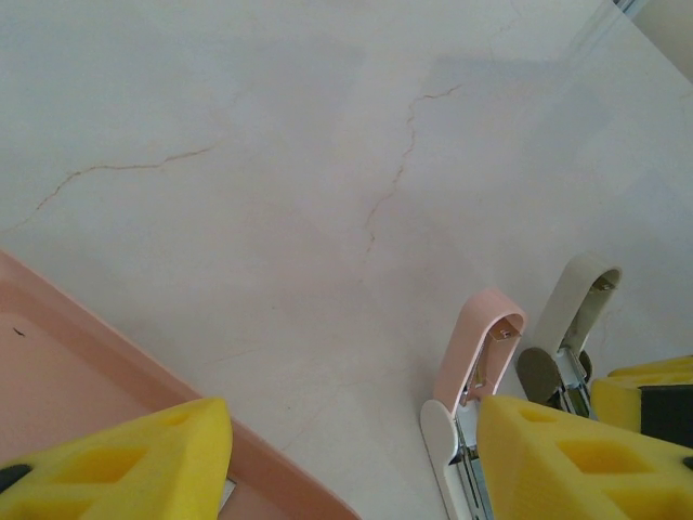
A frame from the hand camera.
The point at (353, 241) vs the point at (350, 79): is the first one farther from the camera? Write 1 for yes and 0 for no.
Answer:
0
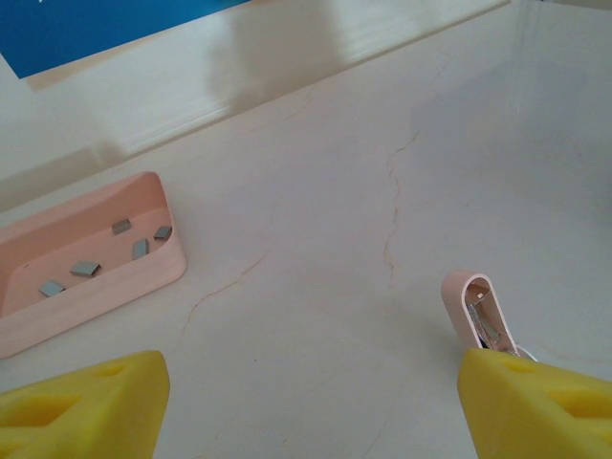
The point at (54, 42) vs the point at (105, 407): is the first one farther from the camera? Write 1 for yes and 0 for no.
Answer:
1
